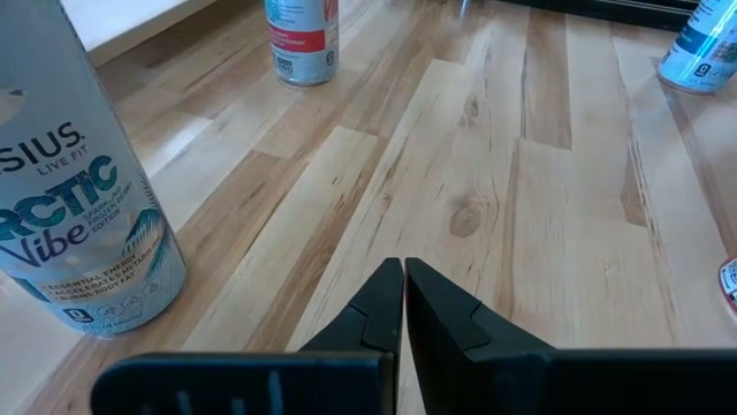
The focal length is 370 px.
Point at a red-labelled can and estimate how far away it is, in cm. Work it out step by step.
Location: (302, 40)
Edges: (271, 43), (337, 43)
Apparent span = 337 − 271 = 66 px
Real span ≈ 5.4 cm
Distance = focal length × real span ÷ apparent span = 370 × 5.4 ÷ 66 = 30.3 cm
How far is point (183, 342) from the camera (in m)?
0.168
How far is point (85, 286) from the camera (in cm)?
13.7
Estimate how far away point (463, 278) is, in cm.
20.1
